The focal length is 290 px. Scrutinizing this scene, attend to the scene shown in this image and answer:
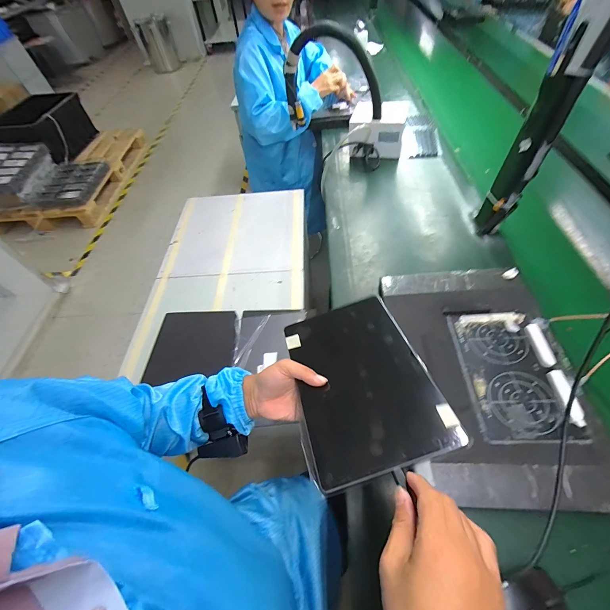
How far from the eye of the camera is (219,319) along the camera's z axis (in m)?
0.72

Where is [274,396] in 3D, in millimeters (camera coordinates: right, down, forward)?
(-44, 131, 418)

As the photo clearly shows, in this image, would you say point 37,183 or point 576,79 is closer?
point 576,79

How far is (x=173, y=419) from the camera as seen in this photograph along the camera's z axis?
405mm

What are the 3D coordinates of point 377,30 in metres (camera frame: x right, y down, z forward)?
(0.425, -1.613, 1.712)

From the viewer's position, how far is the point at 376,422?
1.135ft

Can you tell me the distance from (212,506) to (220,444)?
82 mm

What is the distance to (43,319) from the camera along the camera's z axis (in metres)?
1.36

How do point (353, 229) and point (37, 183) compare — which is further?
point (37, 183)

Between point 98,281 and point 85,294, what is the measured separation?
0.280 feet

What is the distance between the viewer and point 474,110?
3.558ft

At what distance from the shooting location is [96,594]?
0.533 feet

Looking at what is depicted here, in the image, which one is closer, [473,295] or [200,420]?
[200,420]

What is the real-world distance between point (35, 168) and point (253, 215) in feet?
4.72

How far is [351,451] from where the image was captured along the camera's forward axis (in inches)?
12.96

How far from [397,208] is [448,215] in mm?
123

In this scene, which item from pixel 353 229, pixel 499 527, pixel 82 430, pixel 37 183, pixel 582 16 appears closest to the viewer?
pixel 82 430

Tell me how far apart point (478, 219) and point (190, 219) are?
84.0 centimetres

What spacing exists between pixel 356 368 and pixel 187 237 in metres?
0.75

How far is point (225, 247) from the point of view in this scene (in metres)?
0.92

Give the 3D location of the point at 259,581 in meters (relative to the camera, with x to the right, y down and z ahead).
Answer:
(-0.054, 0.330, 0.348)

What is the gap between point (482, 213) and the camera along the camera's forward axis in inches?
26.02

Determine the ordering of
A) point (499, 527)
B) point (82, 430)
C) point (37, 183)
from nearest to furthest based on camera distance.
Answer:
point (82, 430) → point (499, 527) → point (37, 183)
